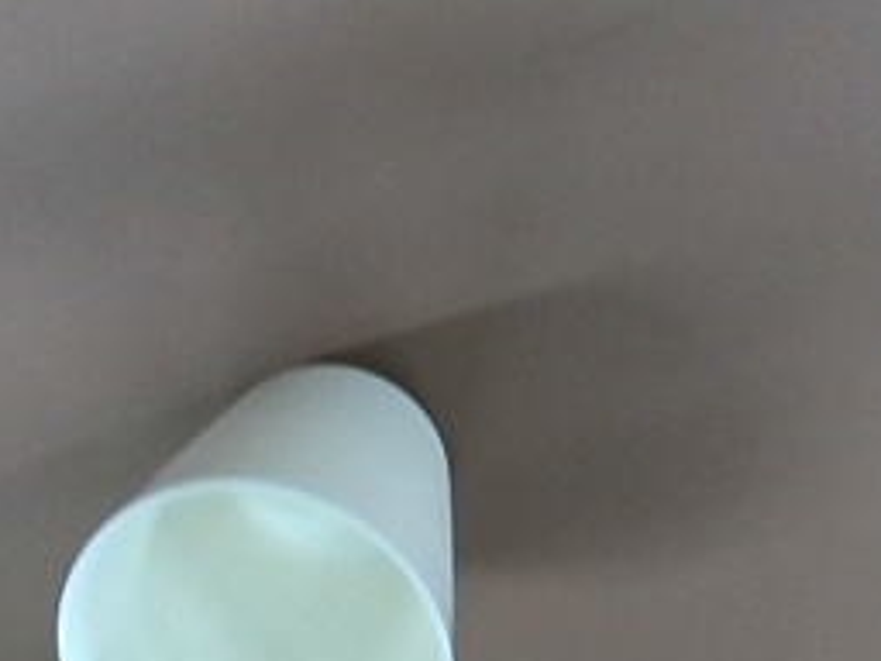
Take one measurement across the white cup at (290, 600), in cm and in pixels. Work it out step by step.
Actual size ≈ 7.3 cm
Opposite edges: (63, 600), (449, 600)
Apparent size = 449 − 63 = 386 px
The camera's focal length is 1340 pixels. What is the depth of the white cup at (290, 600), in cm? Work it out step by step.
Depth = focal length × actual size ÷ apparent size = 1340 × 7.3 ÷ 386 = 25.3 cm
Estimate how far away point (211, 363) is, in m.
0.320
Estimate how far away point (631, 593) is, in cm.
32.9
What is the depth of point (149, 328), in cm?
31.8
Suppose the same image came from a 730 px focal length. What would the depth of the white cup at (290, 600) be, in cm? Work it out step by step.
Depth = focal length × actual size ÷ apparent size = 730 × 7.3 ÷ 386 = 13.8 cm
